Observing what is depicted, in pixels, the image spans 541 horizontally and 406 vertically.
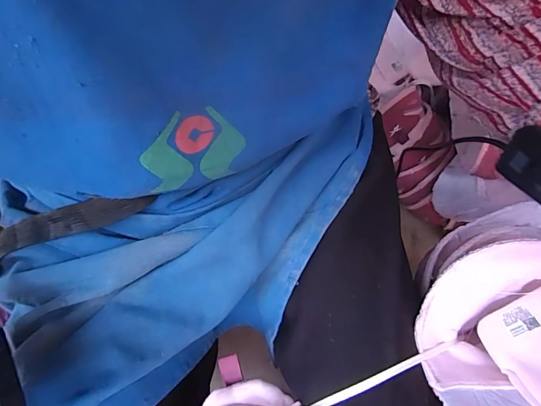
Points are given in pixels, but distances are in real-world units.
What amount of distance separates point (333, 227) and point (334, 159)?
6.0cm

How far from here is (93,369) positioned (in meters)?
0.27

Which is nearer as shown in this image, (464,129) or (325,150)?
(325,150)

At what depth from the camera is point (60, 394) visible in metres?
0.27

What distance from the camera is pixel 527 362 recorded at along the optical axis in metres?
0.27

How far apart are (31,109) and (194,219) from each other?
13.3cm

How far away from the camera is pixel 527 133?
206 mm

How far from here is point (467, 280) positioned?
30.4cm

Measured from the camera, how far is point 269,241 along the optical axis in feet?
1.00

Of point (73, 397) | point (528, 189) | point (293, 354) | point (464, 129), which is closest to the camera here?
point (528, 189)

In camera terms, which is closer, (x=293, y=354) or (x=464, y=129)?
(x=293, y=354)

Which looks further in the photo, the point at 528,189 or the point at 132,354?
the point at 132,354

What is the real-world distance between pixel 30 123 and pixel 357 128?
0.25 meters

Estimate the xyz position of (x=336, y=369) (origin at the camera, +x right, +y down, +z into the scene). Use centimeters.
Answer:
(5.0, 12.5, 27.7)

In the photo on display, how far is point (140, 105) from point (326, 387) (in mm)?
233

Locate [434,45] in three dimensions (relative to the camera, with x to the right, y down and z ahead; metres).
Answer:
(0.117, -0.112, 0.252)

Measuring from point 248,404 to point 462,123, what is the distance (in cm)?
51.2

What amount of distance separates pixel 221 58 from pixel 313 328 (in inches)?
8.40

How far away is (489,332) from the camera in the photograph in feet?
1.00

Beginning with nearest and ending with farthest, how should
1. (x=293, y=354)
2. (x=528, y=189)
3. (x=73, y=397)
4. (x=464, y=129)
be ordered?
(x=528, y=189), (x=73, y=397), (x=293, y=354), (x=464, y=129)

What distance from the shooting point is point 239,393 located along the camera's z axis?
0.972ft

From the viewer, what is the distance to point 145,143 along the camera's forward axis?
21.7 centimetres

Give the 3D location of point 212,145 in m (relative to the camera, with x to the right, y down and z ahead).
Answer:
(-0.037, -0.038, 0.244)
